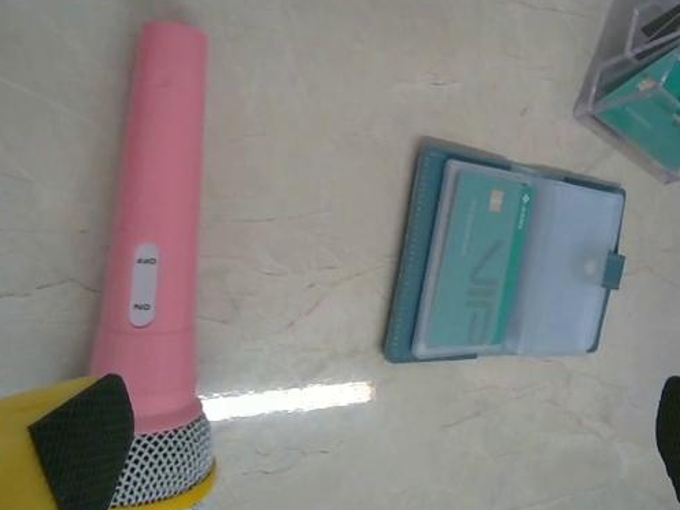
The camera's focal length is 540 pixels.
> How far must the end effector move forward until its tips are level with the mic at (146,335)? Measure in centimetres. Round it. Digits only.
7
> I need to know whether the teal-green card at (477,270) is less than 10 centimetres from the hand's fingertips. Reply YES or NO.
NO.
> Is the mic at (146,335) within 5.1 centimetres of the gripper's line of approach? Reply YES or NO.
NO.
